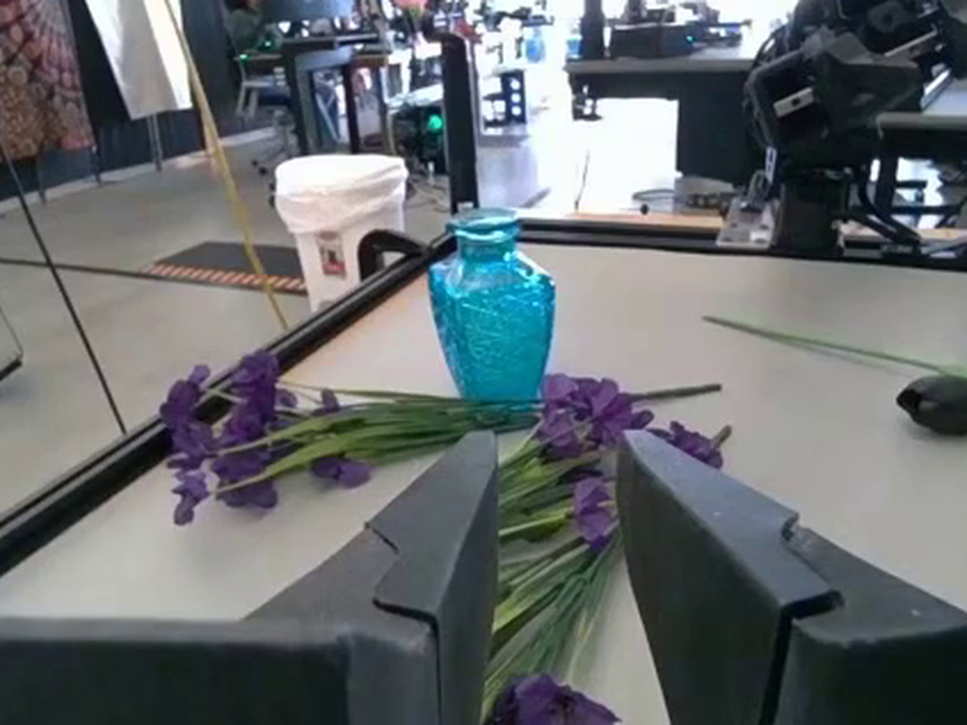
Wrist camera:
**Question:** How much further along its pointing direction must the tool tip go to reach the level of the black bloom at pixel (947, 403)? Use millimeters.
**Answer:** 293 millimetres

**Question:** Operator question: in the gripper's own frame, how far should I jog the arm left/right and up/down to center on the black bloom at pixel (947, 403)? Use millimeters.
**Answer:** 255 millimetres to the right, then 121 millimetres down

